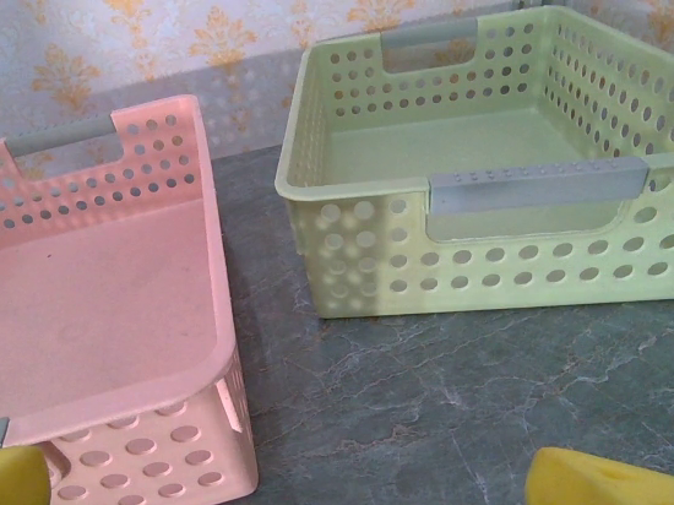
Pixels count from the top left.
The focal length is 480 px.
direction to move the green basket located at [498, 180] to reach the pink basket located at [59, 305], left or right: left
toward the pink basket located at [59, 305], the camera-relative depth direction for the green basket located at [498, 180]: farther
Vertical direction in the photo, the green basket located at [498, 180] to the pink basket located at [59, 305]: down.
